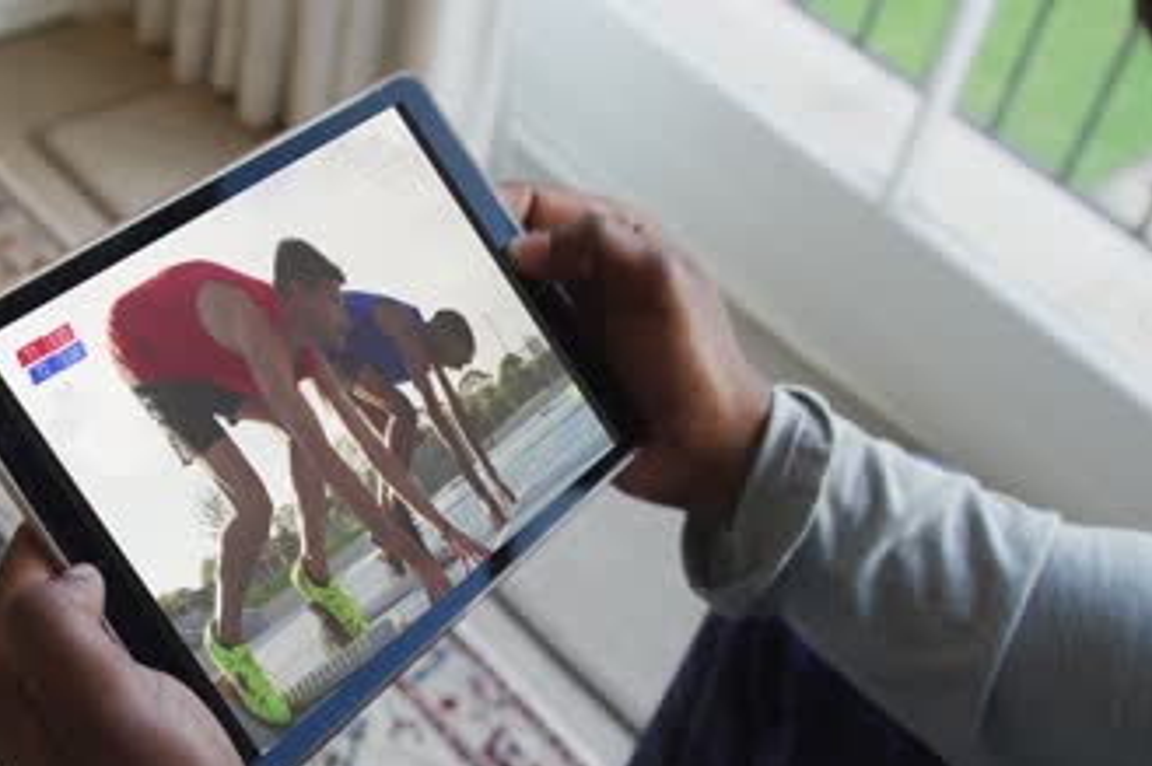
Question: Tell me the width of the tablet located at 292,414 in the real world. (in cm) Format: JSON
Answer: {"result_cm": 22.8}

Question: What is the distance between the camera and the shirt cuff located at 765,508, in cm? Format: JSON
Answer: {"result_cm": 81.0}

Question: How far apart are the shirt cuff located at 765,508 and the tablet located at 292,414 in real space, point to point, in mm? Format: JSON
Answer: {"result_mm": 210}

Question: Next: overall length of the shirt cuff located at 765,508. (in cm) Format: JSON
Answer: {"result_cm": 10.3}

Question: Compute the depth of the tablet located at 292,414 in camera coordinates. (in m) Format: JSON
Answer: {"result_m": 0.770}

